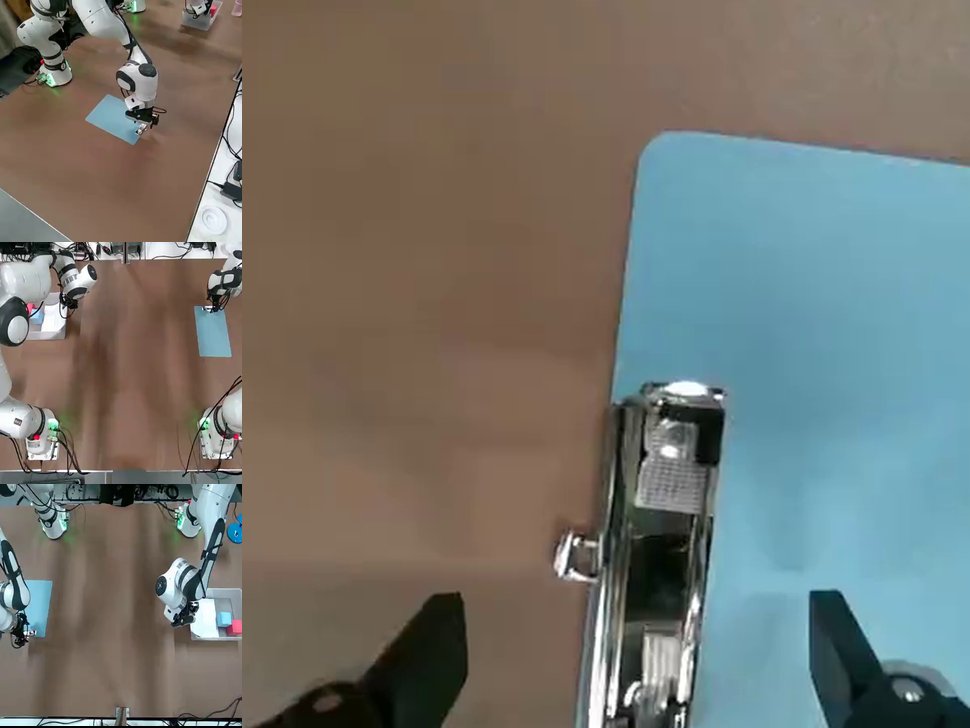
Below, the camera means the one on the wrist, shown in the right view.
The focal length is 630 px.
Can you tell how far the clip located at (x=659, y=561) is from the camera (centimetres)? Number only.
15.5
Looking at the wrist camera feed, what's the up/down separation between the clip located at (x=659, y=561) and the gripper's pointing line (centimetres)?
1.0 up
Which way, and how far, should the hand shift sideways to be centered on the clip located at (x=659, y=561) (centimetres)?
0.4 right
